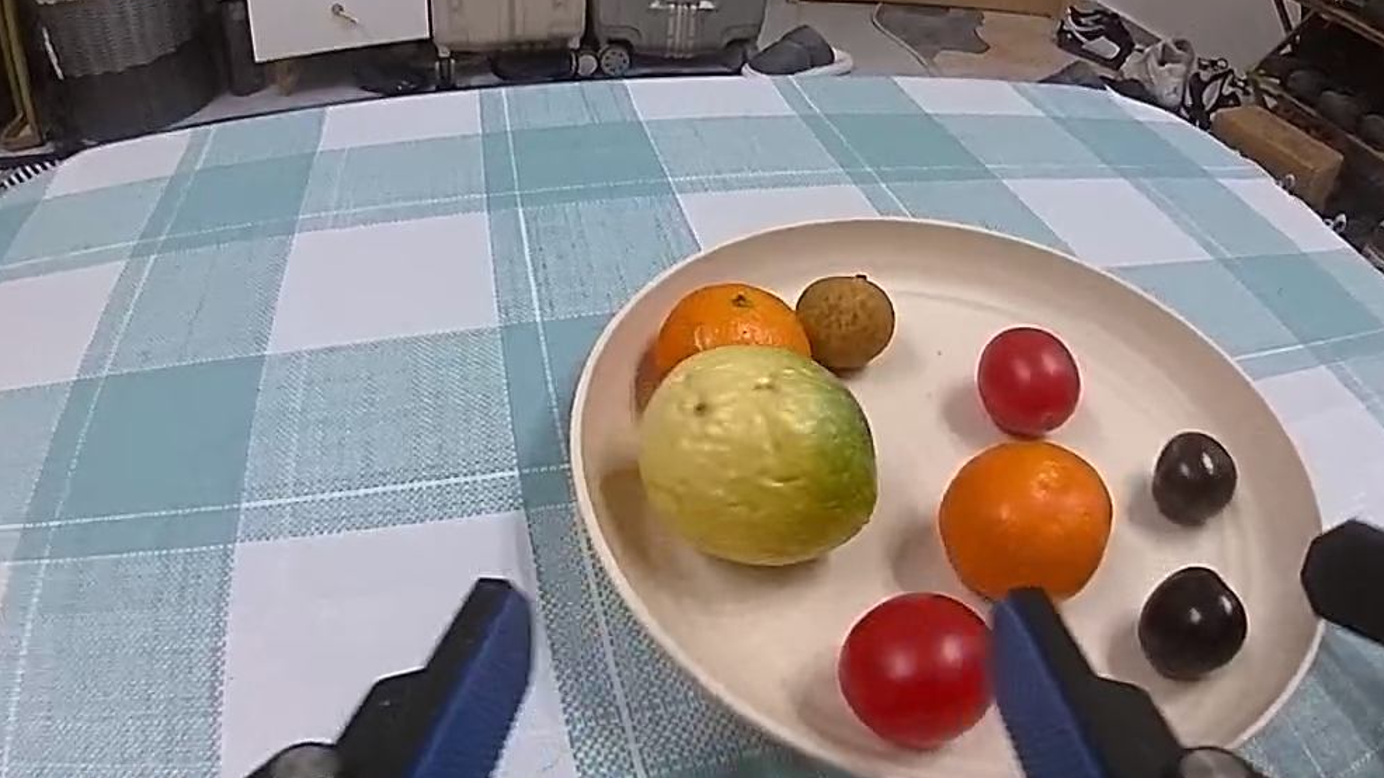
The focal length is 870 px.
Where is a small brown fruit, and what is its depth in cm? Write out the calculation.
Position in the image: (841, 311)
Edges: (833, 277), (865, 364)
Size in the image = √((865 − 833)² + (364 − 277)²) = 93 px
Physical size ≈ 3.0 cm
Distance from the camera = focal length × physical size ÷ size in the image = 870 × 3.0 ÷ 93 = 28.1 cm
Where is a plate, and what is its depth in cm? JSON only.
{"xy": [755, 634], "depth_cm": 21.5}
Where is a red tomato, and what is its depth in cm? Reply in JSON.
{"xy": [911, 666], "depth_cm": 17.9}
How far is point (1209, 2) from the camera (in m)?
2.10
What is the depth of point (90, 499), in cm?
21.6
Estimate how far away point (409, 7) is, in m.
1.57
